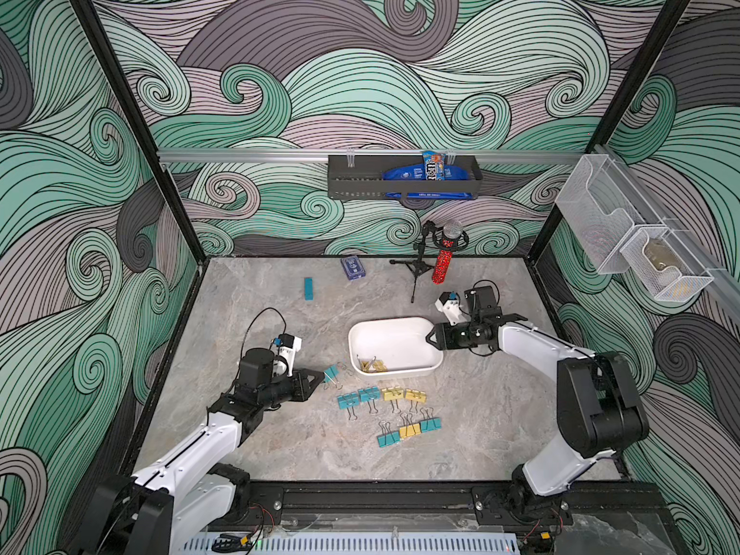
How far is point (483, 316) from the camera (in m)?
0.76
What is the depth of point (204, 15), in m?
0.76
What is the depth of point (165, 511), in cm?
41.0
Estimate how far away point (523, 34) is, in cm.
78.2
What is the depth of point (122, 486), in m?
0.43
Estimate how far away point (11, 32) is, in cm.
58.4
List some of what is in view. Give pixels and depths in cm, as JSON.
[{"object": "red glitter microphone", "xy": [454, 229], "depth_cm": 92.0}, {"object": "blue package in shelf", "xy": [416, 171], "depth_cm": 93.8}, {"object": "black microphone tripod stand", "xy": [425, 241], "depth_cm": 104.7}, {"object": "blue card box", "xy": [354, 269], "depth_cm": 118.0}, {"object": "black left corner post", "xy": [84, 8], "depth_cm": 71.3}, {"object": "black corner frame post", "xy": [672, 11], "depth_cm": 71.6}]
